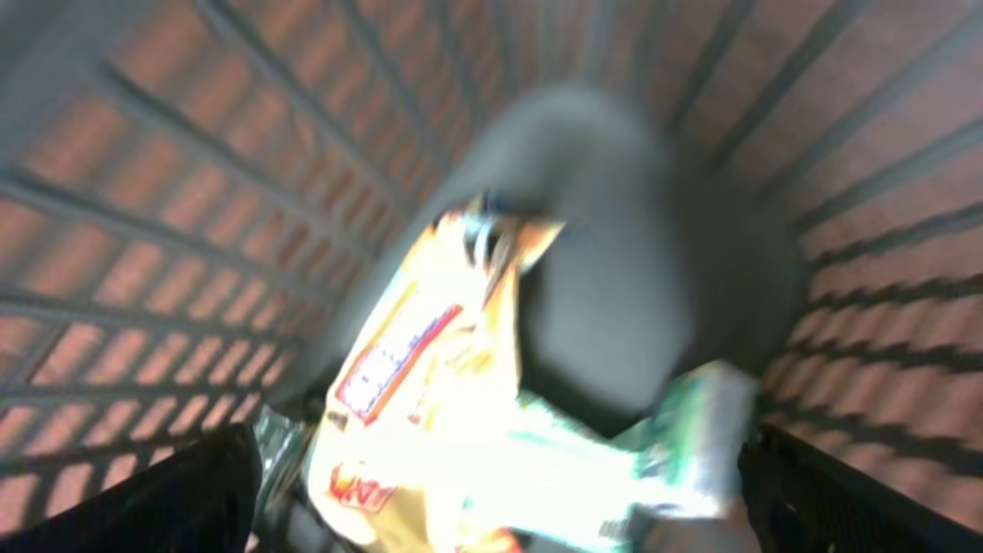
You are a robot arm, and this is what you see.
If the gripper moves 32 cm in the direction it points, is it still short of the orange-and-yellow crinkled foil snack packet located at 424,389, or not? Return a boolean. False
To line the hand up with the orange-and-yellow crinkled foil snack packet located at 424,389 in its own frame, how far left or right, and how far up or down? In the gripper's frame, pointing the fingers straight at the orange-and-yellow crinkled foil snack packet located at 424,389 calls for a shift of 3.7 cm to the left and 9.5 cm down.
